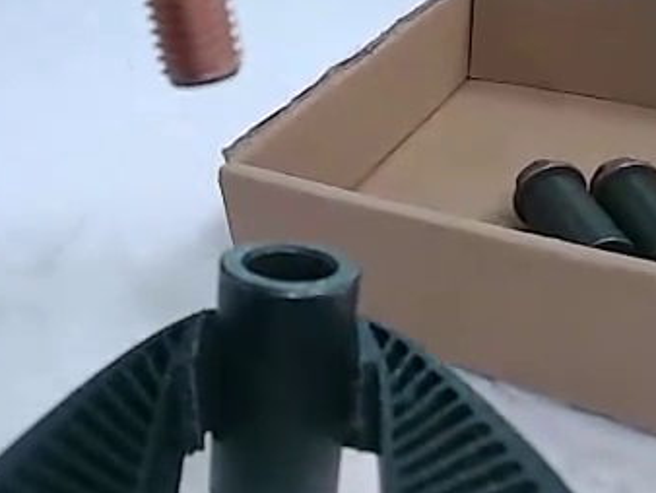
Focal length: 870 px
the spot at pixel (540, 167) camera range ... 23.8 cm
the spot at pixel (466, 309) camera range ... 19.0 cm
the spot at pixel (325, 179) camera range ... 25.4 cm
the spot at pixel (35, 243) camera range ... 26.6 cm
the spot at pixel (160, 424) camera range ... 10.7 cm
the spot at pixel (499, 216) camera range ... 25.4 cm
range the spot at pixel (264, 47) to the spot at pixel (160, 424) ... 29.5 cm
